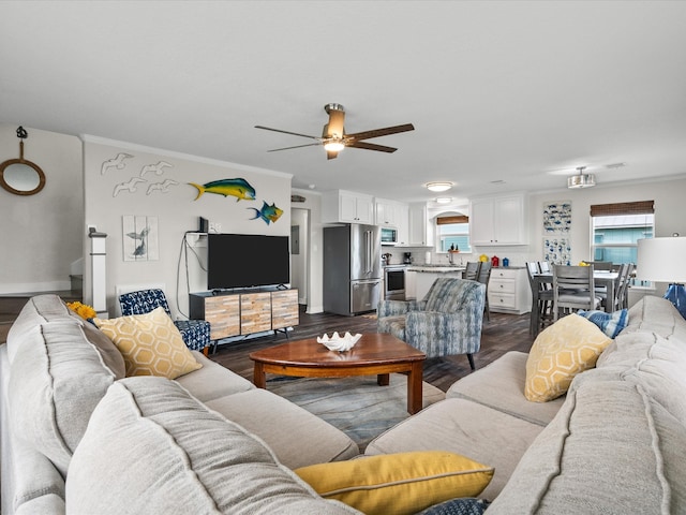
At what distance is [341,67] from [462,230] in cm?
662

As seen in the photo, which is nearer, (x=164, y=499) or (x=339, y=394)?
(x=164, y=499)

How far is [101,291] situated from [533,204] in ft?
23.4

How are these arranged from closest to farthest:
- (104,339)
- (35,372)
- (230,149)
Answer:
1. (35,372)
2. (104,339)
3. (230,149)

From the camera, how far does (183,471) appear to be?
21.2 inches

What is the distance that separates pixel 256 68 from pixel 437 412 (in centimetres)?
228

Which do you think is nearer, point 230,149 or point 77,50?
point 77,50

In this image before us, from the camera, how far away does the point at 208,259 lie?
451 centimetres

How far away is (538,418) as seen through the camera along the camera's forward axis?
1.56 meters

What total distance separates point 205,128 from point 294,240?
431 centimetres

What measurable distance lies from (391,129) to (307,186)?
3746 mm

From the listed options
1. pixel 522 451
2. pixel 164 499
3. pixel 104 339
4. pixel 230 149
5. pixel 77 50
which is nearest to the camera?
pixel 164 499

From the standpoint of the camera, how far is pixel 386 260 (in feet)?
27.4

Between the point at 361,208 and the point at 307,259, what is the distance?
1447mm

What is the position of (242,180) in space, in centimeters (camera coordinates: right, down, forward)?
(-135, -103, 499)

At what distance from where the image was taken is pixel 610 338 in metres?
1.86

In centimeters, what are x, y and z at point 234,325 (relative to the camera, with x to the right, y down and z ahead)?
(-131, 82, 447)

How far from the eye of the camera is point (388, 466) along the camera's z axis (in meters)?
0.76

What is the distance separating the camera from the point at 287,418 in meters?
1.56

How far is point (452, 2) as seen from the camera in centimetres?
177

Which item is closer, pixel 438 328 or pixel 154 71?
pixel 154 71

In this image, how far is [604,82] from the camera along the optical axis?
101 inches

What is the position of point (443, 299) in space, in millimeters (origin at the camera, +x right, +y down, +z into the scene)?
(1060, 448, 3930)
